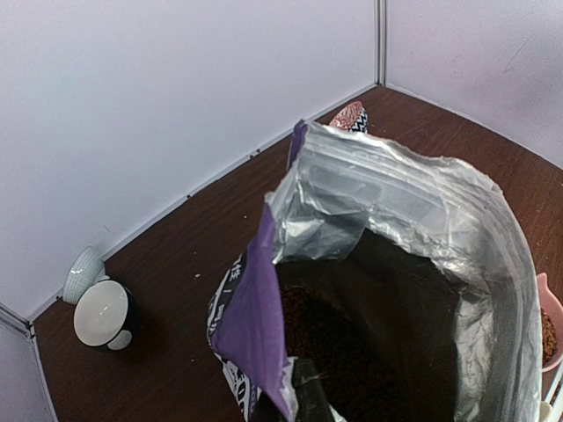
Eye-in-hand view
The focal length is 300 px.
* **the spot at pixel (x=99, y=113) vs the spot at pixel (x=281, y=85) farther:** The spot at pixel (x=281, y=85).
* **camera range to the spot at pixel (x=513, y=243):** 11.8 cm.
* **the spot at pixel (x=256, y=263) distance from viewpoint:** 9.0 cm.
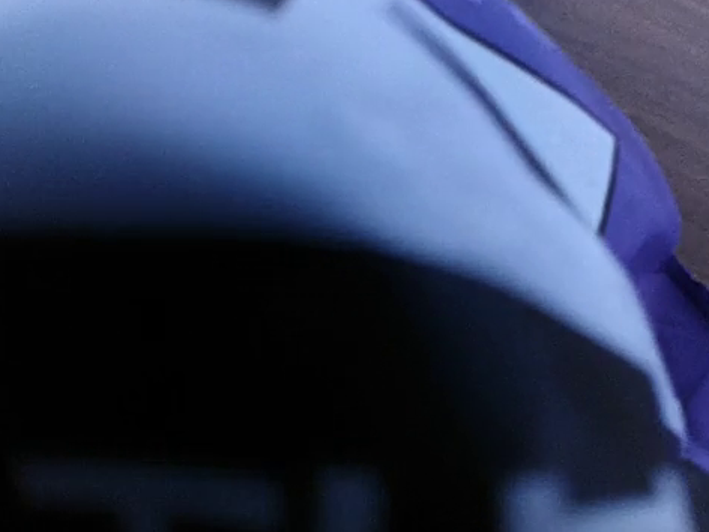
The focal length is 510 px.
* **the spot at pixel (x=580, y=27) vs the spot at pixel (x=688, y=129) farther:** The spot at pixel (x=580, y=27).
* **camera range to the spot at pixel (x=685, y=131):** 20.5 cm.
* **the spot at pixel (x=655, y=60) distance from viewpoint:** 21.7 cm.
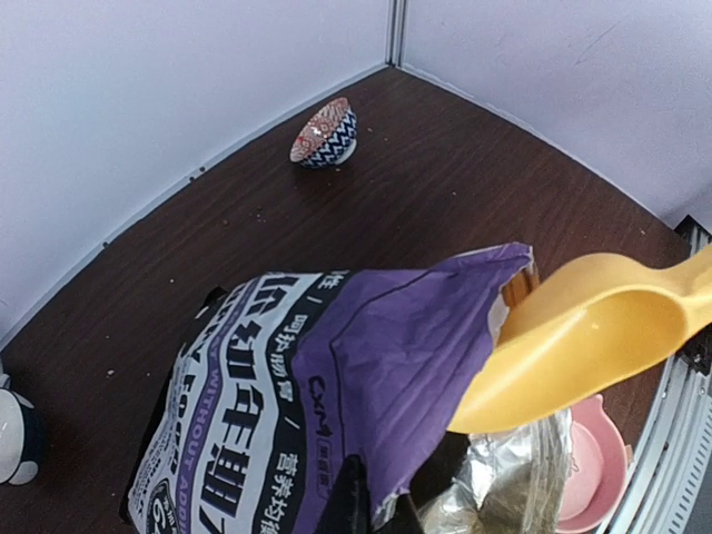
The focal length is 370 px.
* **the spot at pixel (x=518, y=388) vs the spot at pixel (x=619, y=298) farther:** The spot at pixel (x=518, y=388).
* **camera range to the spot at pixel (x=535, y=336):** 12.1 cm.
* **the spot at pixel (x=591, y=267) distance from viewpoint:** 12.0 cm.
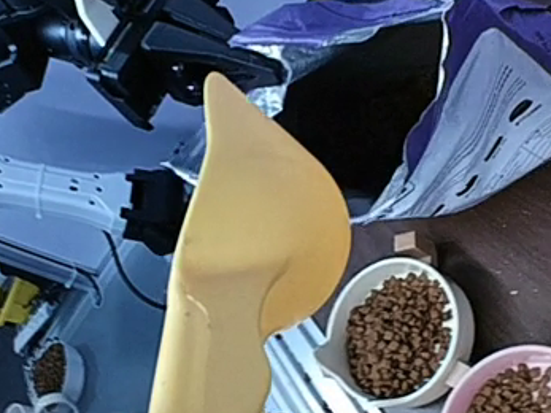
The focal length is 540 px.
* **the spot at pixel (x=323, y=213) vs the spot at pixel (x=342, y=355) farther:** The spot at pixel (x=342, y=355).
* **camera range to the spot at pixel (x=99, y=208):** 58.5 cm.
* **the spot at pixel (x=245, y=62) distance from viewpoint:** 28.5 cm.
